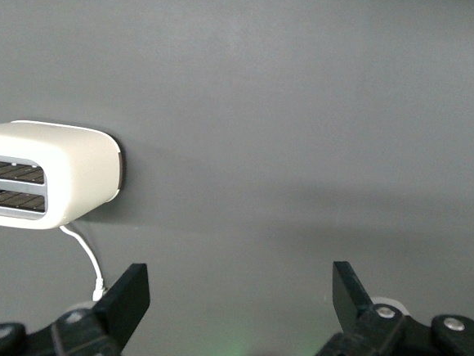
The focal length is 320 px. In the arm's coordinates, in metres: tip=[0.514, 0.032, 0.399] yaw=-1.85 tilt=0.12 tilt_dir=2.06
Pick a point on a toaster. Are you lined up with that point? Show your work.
Toaster: pixel (55, 171)
Going straight down, the gripper lands at: (276, 158)
Gap right in the image ≈ -0.293 m
Gap up in the image ≈ 0.010 m (measured parallel to the ground, though from here the point appears below the landing spot)
Image right, in the arm's axes = (cos(yaw), sin(yaw)) = (cos(-1.85), sin(-1.85)) = (-0.276, -0.961)
Image up, in the arm's axes = (-sin(yaw), cos(yaw)) = (0.961, -0.276)
Move = gap right × image right + gap up × image up = -0.293 × (-0.276, -0.961) + 0.010 × (0.961, -0.276) = (0.090, 0.279) m
New position = tip + move = (0.514, 0.032) + (0.090, 0.279) = (0.604, 0.311) m
Length of the move = √(0.090² + 0.279²) = 0.293 m
Lined up (within 0.02 m)? 0.293 ≥ 0.02, so no
